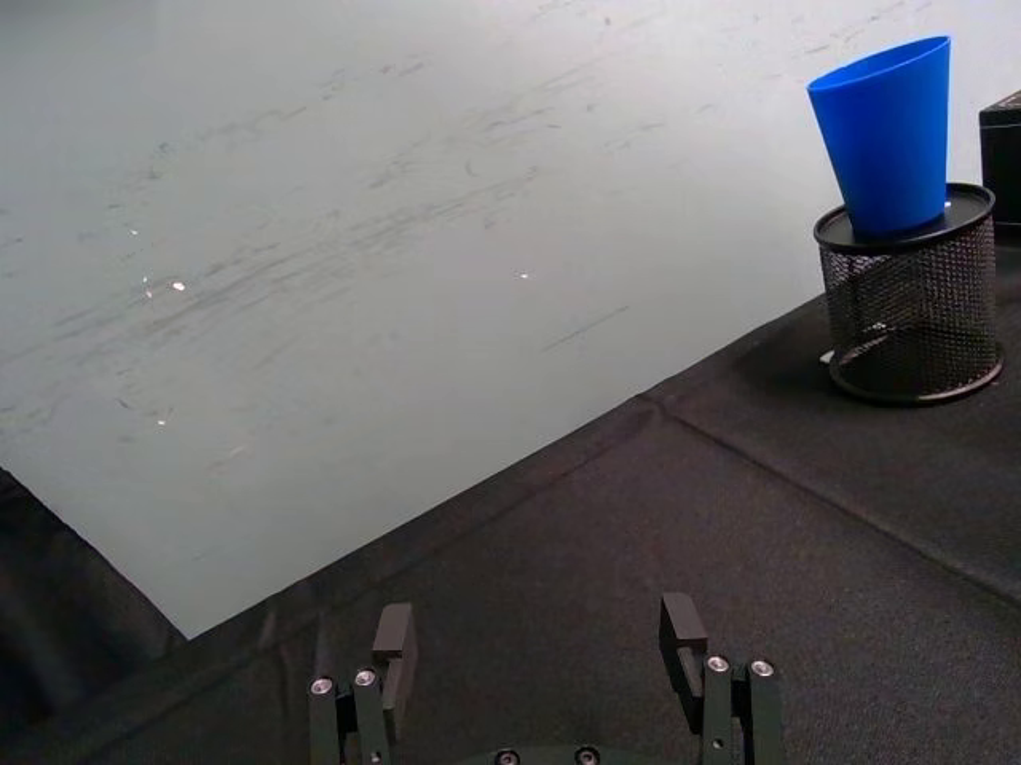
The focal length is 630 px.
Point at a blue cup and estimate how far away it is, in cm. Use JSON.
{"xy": [886, 134], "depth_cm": 30.2}
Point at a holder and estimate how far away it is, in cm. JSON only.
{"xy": [910, 302], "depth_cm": 32.7}
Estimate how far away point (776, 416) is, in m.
0.384
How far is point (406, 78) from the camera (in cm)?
60.3
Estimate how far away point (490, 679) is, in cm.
29.3
